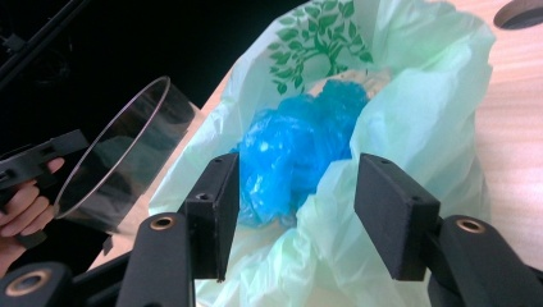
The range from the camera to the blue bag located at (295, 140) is 16.4 cm.
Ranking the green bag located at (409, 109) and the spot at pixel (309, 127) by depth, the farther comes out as the spot at pixel (309, 127).
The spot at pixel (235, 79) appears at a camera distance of 17.6 cm.
